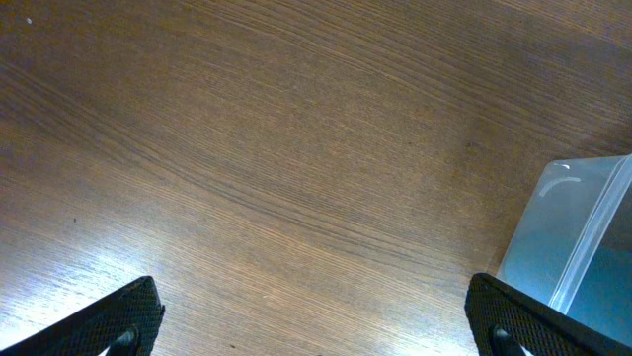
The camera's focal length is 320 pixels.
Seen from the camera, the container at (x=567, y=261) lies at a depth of 21 centimeters.
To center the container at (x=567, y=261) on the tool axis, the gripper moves 17 centimeters to the right and 7 centimeters down.
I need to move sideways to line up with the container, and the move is 17 centimeters to the right.
